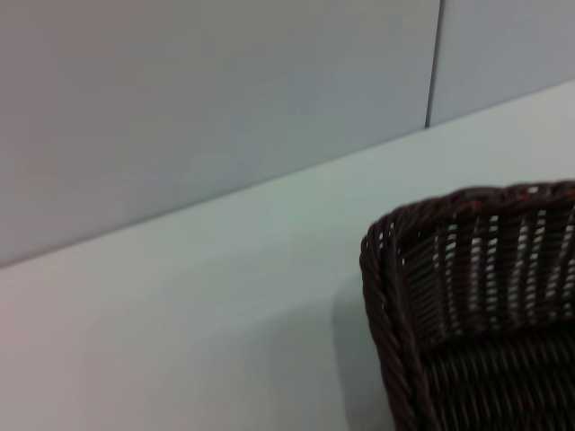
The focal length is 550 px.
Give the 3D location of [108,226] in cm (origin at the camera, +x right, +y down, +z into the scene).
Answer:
(-17.0, 0.9, 54.0)

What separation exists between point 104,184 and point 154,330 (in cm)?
14.2

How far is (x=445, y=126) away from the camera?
61.1cm

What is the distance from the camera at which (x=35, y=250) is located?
52.6 cm

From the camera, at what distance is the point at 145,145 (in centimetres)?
48.4

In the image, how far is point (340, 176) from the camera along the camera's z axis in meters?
0.57

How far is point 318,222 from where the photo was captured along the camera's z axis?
530mm

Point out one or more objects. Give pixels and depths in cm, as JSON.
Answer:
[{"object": "grey panelled wall", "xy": [225, 107], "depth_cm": 48.7}]

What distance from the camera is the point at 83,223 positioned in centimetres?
52.4

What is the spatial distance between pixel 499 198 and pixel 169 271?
29.2 cm

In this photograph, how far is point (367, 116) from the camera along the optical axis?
0.56 meters

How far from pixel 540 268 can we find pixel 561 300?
3.0 centimetres

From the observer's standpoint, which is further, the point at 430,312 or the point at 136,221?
the point at 136,221

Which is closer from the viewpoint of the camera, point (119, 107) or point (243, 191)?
point (119, 107)

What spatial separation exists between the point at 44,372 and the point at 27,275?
0.12 meters

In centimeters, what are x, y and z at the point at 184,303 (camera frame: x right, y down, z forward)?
(-8.5, 7.5, 47.9)

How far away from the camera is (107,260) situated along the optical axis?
0.53 m

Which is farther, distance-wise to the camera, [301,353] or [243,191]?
[243,191]
